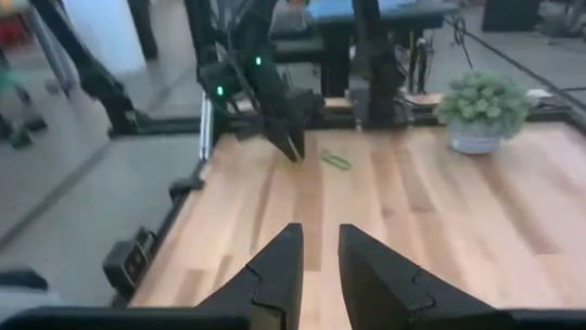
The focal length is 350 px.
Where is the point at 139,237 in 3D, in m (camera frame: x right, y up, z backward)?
(-0.209, -0.098, -0.475)

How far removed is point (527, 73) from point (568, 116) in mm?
2995

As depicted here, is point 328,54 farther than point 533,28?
No

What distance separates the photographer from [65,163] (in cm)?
249.3

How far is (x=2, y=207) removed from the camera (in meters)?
2.071

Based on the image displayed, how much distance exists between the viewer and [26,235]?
6.044 feet

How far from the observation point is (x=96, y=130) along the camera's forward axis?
2943 mm

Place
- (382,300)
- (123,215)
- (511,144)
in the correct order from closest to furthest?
(382,300) < (511,144) < (123,215)

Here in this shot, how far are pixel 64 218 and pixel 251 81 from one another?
6.027 feet

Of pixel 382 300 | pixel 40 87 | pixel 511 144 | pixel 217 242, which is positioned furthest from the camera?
pixel 40 87

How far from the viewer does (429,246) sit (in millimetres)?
466

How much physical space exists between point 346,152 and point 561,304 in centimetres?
40.7

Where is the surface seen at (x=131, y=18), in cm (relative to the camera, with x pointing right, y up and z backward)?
(-170.1, 153.9, -373.8)

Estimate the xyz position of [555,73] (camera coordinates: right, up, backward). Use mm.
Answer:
(2277, 795, -3102)

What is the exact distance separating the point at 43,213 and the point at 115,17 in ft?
8.050

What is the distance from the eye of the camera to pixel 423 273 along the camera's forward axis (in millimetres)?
72

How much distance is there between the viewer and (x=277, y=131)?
0.649 m

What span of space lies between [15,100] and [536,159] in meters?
4.533

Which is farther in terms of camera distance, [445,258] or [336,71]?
[336,71]

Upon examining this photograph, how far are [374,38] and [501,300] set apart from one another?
1.618 feet

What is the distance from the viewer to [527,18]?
4.130 m

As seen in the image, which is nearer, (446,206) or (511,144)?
(446,206)

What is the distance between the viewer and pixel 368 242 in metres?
0.090
